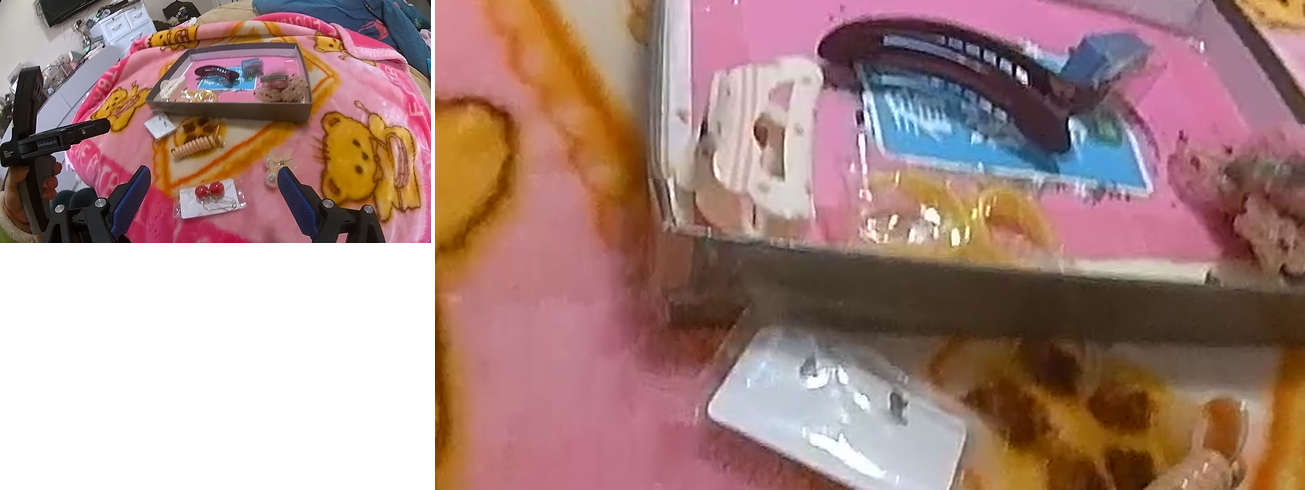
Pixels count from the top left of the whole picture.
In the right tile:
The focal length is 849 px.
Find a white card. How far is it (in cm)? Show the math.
Pixel: (838, 423)
Edge pixels: (734, 360), (963, 469)
Size in pixels = sqrt((963 - 734)^2 + (469 - 360)^2) = 254 px
Actual size ≈ 6.7 cm
Depth = focal length * actual size / size in pixels = 849 * 6.7 / 254 = 22.4 cm
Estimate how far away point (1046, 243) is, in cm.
28.8
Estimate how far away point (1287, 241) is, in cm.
29.0
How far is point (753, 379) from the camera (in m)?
0.221
